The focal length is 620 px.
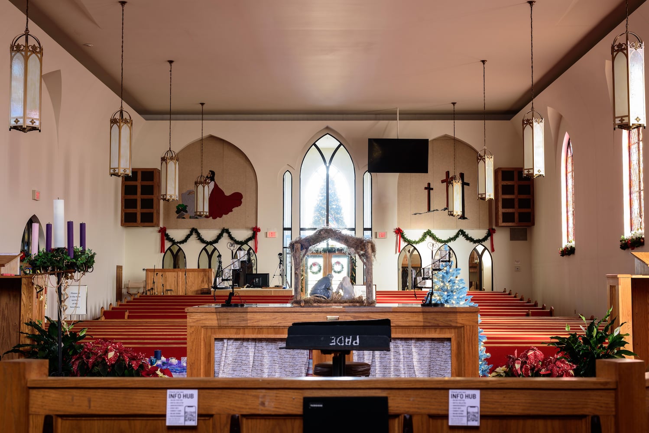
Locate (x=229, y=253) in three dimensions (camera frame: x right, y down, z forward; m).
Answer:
(-2.46, 0.97, 16.02)

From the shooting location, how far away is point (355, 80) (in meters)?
13.1

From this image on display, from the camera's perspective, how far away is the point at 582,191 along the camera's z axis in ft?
39.4

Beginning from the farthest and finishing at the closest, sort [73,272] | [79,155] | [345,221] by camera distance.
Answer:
[345,221]
[79,155]
[73,272]

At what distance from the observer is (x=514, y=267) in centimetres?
1580

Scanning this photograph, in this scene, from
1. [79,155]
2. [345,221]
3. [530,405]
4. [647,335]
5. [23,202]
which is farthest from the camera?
[345,221]

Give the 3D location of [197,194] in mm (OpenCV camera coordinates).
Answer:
(-2909, -502, 14156)

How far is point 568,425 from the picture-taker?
2203 mm

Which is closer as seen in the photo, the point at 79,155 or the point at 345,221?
the point at 79,155

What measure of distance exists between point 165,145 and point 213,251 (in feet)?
9.96

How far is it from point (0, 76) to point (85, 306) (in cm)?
378

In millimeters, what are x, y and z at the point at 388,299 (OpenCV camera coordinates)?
(1363, 1758, 13070)

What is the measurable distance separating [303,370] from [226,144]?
12233 mm

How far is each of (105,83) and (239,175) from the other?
165 inches

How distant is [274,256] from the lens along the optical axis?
1588 cm

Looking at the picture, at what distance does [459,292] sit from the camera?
5.93m

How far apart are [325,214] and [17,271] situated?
1177 cm

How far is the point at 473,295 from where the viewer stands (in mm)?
13844

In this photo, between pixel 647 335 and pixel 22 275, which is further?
pixel 647 335

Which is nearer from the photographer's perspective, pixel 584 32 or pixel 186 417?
pixel 186 417

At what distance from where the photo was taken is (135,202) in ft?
51.1

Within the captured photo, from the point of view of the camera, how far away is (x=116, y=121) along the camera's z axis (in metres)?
9.48

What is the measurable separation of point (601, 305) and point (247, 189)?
29.7ft
